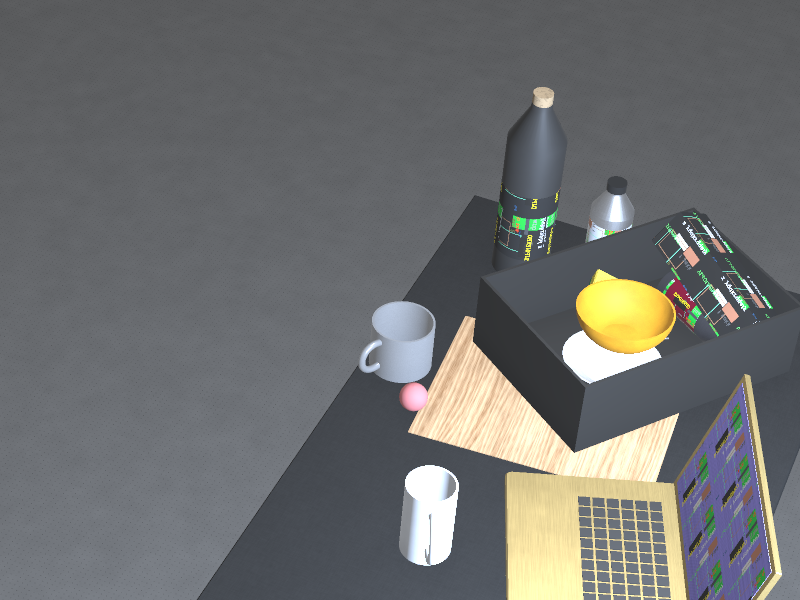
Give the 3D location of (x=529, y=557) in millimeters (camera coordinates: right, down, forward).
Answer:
(166, 329, 2512)

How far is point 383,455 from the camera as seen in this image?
2.65 meters

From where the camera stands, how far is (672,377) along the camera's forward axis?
2699mm

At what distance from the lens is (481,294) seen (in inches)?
109.67

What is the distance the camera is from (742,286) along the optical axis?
109.50 inches

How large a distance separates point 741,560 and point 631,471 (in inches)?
13.35

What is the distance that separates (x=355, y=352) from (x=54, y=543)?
0.81m

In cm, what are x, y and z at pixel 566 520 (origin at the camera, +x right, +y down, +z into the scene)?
(21.8, 28.8, 256.7)

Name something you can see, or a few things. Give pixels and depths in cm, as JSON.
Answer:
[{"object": "box", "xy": [711, 273], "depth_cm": 278.6}, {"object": "bottle", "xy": [530, 184], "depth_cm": 285.3}]

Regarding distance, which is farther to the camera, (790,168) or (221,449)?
(790,168)

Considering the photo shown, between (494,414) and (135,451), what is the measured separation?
133.6 cm

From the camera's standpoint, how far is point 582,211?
460.9 cm

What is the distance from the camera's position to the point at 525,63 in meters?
5.09

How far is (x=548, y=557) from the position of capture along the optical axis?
2.51 metres

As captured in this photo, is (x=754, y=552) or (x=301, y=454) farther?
(x=301, y=454)

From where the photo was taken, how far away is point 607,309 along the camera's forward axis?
2.79 m

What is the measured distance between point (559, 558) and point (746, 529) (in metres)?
0.27

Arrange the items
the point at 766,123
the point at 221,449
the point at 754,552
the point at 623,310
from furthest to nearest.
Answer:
the point at 766,123
the point at 221,449
the point at 623,310
the point at 754,552
